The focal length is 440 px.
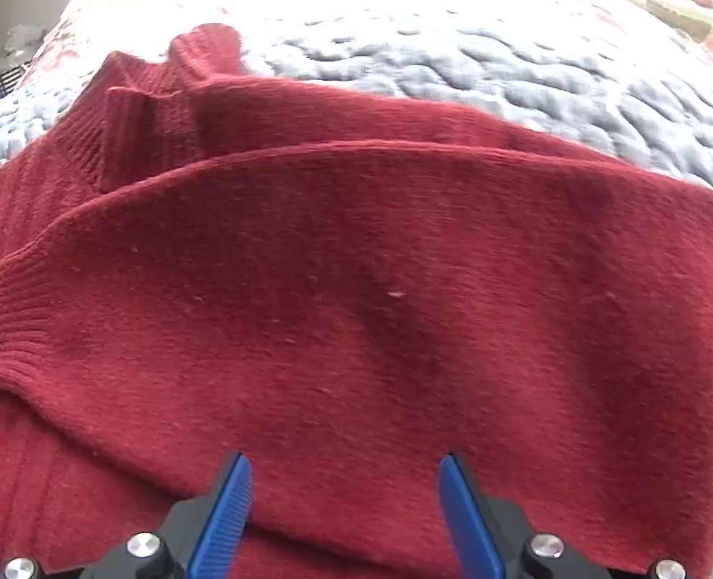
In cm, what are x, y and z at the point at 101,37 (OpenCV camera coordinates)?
(-53.4, -57.5, 72.1)

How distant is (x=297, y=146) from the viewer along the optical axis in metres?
0.169

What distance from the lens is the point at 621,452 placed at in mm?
136

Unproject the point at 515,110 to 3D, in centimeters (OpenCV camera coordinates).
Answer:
(7.5, -8.8, 18.9)

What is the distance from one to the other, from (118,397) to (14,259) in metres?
0.124

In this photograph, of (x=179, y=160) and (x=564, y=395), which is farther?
(x=179, y=160)

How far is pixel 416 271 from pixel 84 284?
0.546ft

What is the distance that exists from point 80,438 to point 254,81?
0.182 meters

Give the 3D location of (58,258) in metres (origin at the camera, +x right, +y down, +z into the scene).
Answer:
(-0.161, -0.023, 0.199)

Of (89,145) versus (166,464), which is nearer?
(166,464)

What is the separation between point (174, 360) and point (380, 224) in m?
0.106

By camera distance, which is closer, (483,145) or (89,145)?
(483,145)

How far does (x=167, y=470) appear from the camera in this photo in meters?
0.164

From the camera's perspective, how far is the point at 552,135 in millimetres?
182

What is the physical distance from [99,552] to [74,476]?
40mm

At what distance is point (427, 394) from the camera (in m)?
0.161

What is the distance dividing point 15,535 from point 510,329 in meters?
0.263

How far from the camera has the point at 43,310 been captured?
0.202 meters

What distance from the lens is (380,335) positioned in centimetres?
16.6

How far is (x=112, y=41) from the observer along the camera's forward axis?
0.707 m

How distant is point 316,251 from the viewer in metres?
0.170
